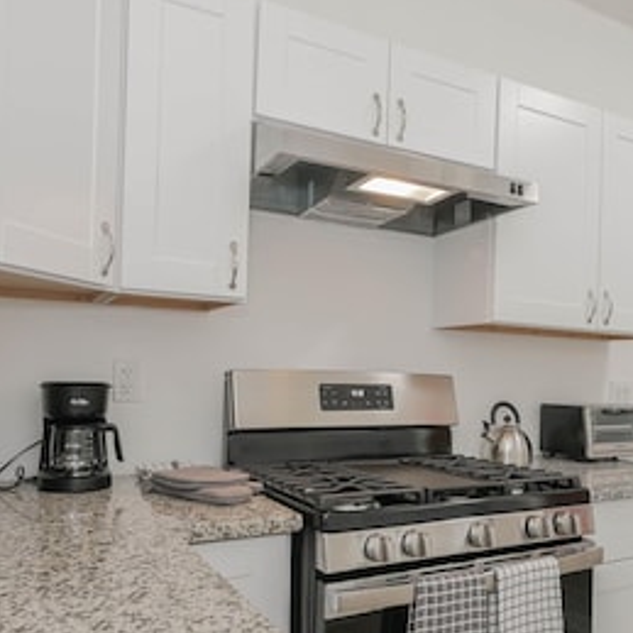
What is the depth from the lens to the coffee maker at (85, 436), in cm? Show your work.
Edges: (80, 381), (80, 492)
Actual size across the view: about 28.5 cm
Size in pixels = 492 - 381 = 111 px
Focal length: about 660 px
Distance from the camera = focal length * actual size / size in pixels = 660 * 28.5 / 111 = 169.5 cm
